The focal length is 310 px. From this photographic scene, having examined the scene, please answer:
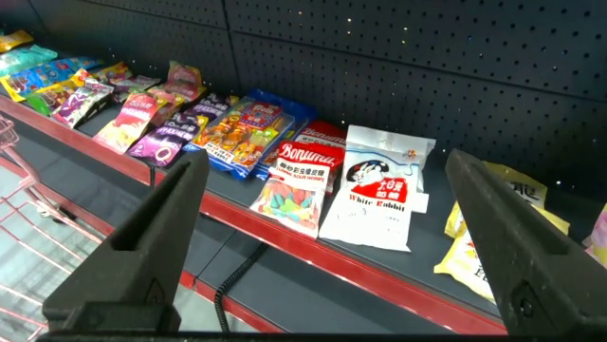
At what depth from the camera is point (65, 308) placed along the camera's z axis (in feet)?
0.208

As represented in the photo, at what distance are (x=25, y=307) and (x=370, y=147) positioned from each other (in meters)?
1.140

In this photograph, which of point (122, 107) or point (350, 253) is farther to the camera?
point (122, 107)

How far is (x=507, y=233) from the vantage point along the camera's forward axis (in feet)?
0.287

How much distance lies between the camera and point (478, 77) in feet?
1.642

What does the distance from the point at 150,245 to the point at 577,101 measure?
1.949 feet

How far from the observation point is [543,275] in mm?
73

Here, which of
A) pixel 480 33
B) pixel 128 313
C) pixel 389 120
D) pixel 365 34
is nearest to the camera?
pixel 128 313

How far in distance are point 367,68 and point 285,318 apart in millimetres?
632

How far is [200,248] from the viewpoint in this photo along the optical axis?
0.944 m

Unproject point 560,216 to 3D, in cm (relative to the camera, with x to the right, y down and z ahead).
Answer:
(42.9, 7.5, 52.1)

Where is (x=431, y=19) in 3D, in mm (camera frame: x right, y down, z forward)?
(196, -233, 477)

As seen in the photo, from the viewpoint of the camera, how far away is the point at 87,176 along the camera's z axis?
116.4 centimetres

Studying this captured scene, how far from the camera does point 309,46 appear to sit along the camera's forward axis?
0.607 metres

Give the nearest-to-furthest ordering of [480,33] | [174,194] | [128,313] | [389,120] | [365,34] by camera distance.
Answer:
1. [128,313]
2. [174,194]
3. [480,33]
4. [365,34]
5. [389,120]

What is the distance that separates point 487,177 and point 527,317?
0.045 m

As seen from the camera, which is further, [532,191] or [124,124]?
[124,124]

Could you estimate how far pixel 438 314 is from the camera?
43.7cm

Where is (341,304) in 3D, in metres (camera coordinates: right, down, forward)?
(0.101, 0.349, 0.816)

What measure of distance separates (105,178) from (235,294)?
70.3 centimetres

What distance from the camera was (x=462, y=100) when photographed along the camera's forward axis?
0.537 metres

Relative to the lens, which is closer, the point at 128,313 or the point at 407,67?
the point at 128,313

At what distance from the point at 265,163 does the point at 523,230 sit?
0.526 m
